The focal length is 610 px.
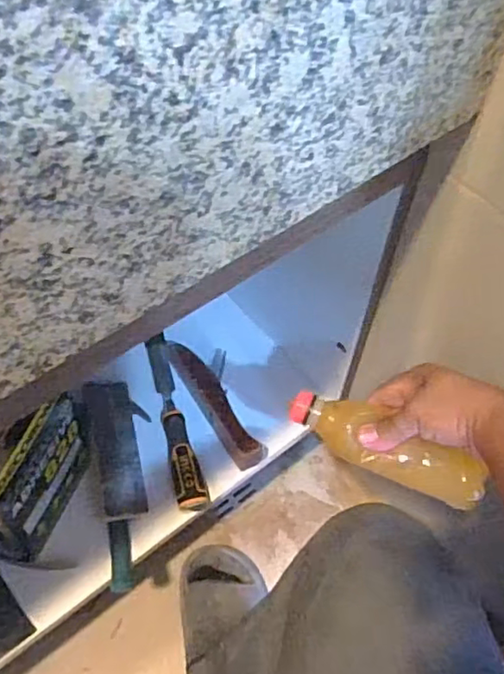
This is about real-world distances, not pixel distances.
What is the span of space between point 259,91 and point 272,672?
0.42 m

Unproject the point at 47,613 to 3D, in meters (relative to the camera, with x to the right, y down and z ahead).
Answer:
(-0.235, 0.318, 0.711)

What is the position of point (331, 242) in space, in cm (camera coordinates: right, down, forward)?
(12.2, -14.5, 94.2)

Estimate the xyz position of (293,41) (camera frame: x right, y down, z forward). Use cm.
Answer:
(1.9, -13.2, 27.2)

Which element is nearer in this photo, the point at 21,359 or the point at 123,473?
the point at 21,359

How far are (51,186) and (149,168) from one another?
4.7 centimetres

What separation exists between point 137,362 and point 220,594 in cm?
33.1

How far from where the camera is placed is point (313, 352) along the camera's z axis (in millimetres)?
936

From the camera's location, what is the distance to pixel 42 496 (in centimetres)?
68.8

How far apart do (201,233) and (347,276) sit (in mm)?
638

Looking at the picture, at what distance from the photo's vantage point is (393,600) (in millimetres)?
416

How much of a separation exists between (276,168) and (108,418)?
53.5 centimetres

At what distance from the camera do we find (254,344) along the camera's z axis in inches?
36.84

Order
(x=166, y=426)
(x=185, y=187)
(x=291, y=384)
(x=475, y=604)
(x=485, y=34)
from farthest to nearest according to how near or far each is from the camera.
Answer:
(x=291, y=384)
(x=166, y=426)
(x=475, y=604)
(x=485, y=34)
(x=185, y=187)

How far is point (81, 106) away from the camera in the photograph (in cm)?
22.3

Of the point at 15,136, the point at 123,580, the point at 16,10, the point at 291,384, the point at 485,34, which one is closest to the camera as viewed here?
the point at 16,10

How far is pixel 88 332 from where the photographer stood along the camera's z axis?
32.1 cm

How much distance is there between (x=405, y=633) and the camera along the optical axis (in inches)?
15.96

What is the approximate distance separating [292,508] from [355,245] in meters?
0.41

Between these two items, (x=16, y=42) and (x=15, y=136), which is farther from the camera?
(x=15, y=136)

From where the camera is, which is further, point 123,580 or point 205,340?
point 205,340

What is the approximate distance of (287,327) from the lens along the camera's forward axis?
0.94 meters

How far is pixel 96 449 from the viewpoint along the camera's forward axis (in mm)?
763
